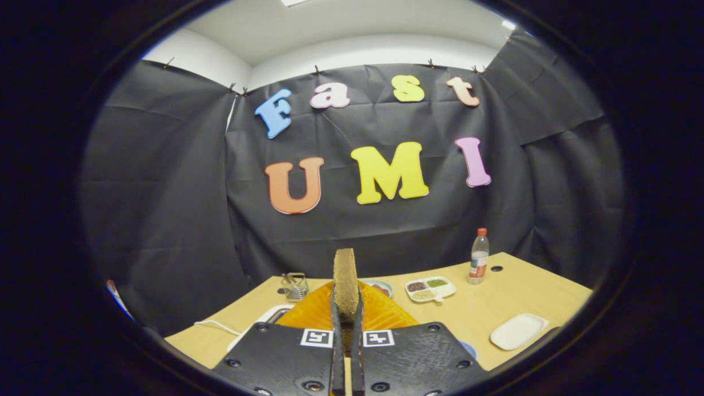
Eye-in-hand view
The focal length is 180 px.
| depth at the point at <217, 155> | 32.2 inches |
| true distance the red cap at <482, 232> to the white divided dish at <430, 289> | 11.2 inches |
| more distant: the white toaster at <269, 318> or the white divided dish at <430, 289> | the white divided dish |
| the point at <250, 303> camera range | 19.7 inches |
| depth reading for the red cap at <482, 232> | 19.2 inches |
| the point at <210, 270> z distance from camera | 24.8 inches |
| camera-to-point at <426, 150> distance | 34.4 inches |
